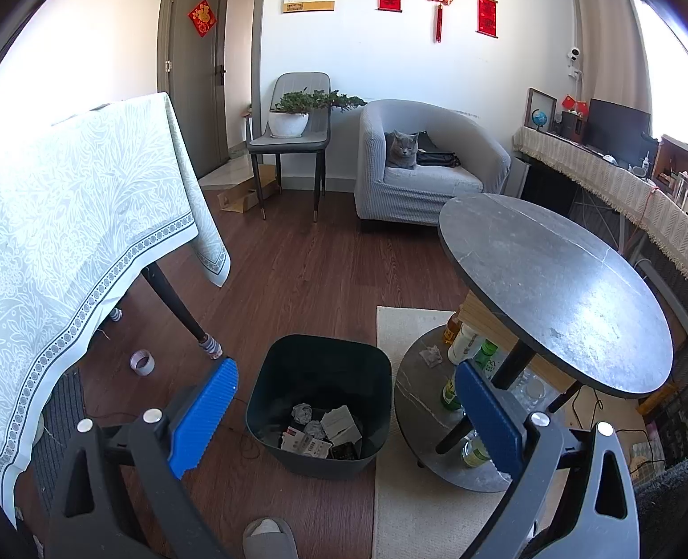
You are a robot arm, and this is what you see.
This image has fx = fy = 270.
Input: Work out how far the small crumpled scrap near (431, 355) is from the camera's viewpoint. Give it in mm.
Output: About 638 millimetres.
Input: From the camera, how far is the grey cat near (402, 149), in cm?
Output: About 102.7 centimetres.
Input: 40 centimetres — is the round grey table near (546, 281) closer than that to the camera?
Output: Yes.
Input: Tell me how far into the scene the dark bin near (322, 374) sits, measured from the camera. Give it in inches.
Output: About 22.1 inches.
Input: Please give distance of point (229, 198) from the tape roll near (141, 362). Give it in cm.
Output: About 121.0 centimetres.
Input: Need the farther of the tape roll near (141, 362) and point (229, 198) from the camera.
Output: Point (229, 198).
